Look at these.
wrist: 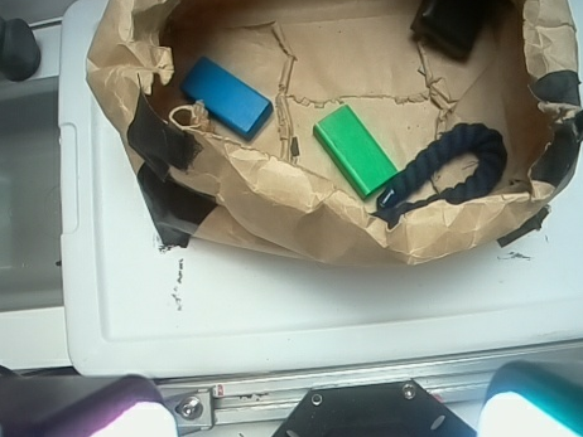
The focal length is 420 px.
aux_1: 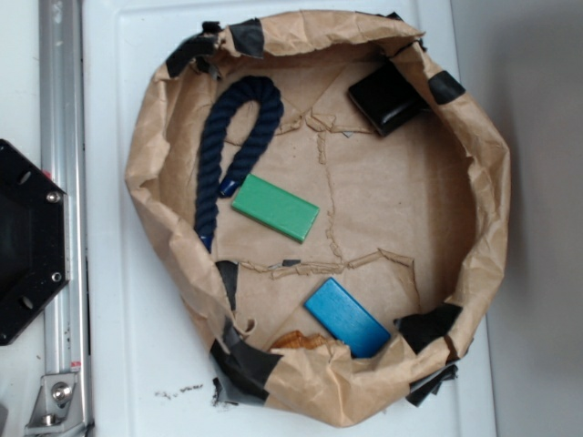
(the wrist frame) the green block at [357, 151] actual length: 65 millimetres.
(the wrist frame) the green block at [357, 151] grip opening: 34 millimetres.
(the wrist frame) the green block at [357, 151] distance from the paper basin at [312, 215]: 111 millimetres.
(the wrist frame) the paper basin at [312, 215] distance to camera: 201 millimetres.
